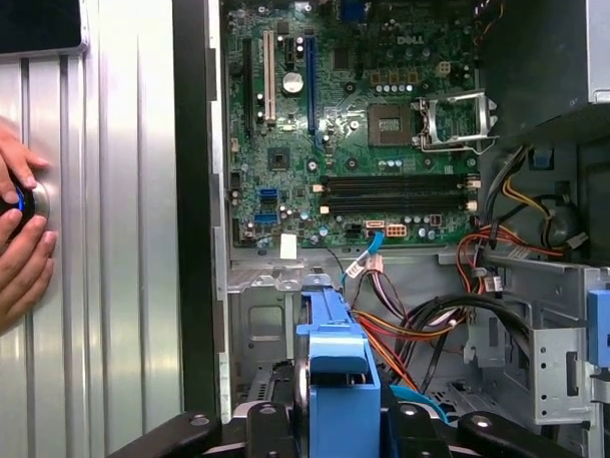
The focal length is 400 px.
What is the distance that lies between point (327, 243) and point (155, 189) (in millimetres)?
187

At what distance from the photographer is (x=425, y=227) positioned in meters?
0.40

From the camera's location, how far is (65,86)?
414mm

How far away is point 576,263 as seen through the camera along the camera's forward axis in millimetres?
380

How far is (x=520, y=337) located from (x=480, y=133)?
0.19m

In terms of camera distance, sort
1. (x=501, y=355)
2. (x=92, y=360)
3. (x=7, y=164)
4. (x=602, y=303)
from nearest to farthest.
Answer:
1. (x=602, y=303)
2. (x=501, y=355)
3. (x=7, y=164)
4. (x=92, y=360)

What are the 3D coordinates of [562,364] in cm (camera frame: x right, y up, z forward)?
(16.5, -8.6, 25.0)

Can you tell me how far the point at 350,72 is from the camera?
0.40 m

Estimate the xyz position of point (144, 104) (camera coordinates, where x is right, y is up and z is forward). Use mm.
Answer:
(-168, 130, 414)

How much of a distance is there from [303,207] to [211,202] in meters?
0.16

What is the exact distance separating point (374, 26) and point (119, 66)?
0.27 m

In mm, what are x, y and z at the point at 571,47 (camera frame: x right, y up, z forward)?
(181, 123, 267)

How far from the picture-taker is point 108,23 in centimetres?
41.4

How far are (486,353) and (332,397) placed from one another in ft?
0.97

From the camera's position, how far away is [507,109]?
0.35 meters

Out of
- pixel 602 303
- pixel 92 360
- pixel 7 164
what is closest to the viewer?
pixel 602 303

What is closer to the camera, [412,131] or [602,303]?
[602,303]

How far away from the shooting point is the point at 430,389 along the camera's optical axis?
0.41 m

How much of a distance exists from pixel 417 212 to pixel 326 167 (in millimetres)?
101

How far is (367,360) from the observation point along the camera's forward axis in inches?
4.52

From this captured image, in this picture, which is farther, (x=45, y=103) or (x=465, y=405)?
(x=45, y=103)

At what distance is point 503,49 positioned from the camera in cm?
35.6
